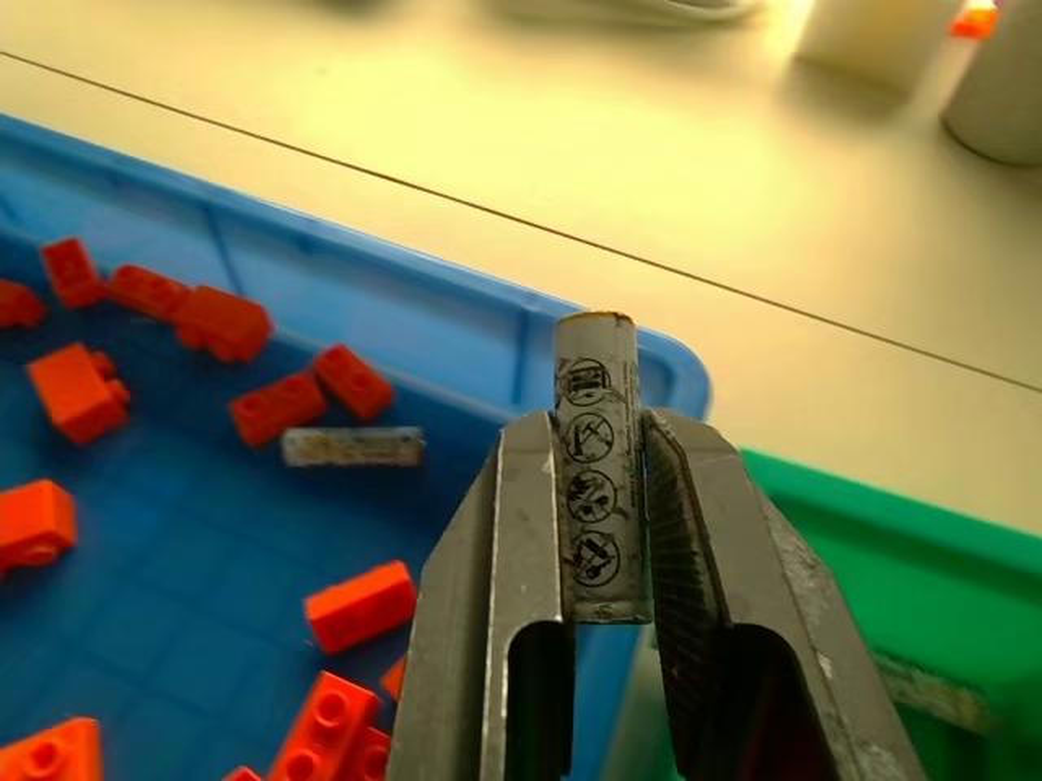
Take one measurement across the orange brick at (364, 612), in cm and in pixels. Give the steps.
Physical span: about 1.9 cm
Edges: (351, 580), (374, 636)
Apparent span = sqrt((374 - 351)^2 + (636 - 580)^2) = 61 px
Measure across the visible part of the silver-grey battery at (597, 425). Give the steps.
Physical span: about 4.5 cm
Edges: (592, 312), (608, 622)
Apparent span = sqrt((608 - 592)^2 + (622 - 312)^2) = 310 px
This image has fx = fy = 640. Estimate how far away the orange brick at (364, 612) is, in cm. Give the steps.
Depth = focal length * physical span / apparent span = 640 * 1.9 / 61 = 19.9 cm
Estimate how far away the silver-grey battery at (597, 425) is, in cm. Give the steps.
Depth = focal length * physical span / apparent span = 640 * 4.5 / 310 = 9.3 cm
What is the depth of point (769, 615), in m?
0.06
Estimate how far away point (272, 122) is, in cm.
32.5
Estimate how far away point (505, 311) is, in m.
0.20
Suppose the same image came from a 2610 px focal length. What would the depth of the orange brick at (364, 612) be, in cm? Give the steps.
Depth = focal length * physical span / apparent span = 2610 * 1.9 / 61 = 81.3 cm
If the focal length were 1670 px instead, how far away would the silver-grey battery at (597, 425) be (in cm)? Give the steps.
Depth = focal length * physical span / apparent span = 1670 * 4.5 / 310 = 24.2 cm
